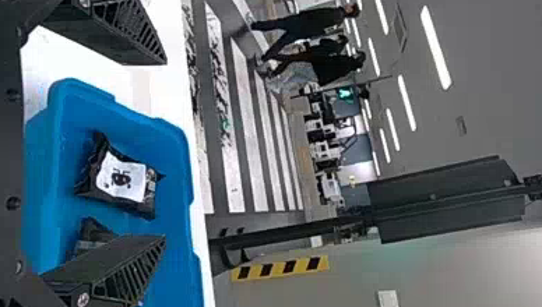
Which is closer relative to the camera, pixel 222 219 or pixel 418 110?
pixel 222 219

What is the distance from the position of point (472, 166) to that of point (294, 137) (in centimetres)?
580.7

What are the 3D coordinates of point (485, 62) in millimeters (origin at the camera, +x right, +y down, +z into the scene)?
(2294, -980, 3150)

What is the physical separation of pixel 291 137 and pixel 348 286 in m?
4.873

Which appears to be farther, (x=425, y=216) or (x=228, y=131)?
(x=228, y=131)

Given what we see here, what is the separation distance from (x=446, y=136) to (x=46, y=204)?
532.4 centimetres

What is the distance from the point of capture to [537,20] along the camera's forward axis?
7.649ft

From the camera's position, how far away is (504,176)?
1.496m

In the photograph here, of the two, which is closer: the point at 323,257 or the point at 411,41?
the point at 323,257

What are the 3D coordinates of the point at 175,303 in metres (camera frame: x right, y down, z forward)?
(-0.138, 0.217, 0.441)

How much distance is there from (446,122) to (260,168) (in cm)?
296.6

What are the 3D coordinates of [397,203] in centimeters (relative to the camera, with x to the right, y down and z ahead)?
(66.8, 26.2, 158.8)

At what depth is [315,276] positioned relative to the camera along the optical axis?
2297 millimetres

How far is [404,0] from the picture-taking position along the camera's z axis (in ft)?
17.190

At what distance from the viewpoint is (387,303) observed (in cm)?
213.5

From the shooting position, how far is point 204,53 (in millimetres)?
2916

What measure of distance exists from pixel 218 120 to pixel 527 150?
291.0cm

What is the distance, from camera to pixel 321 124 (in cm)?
936.0

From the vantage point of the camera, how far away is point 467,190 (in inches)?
59.80

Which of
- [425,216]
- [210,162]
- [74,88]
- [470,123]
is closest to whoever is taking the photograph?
[74,88]

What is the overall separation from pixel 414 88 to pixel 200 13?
4.467 meters

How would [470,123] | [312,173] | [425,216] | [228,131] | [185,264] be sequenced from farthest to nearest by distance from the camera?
1. [312,173]
2. [470,123]
3. [228,131]
4. [425,216]
5. [185,264]

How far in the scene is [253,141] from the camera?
3953mm
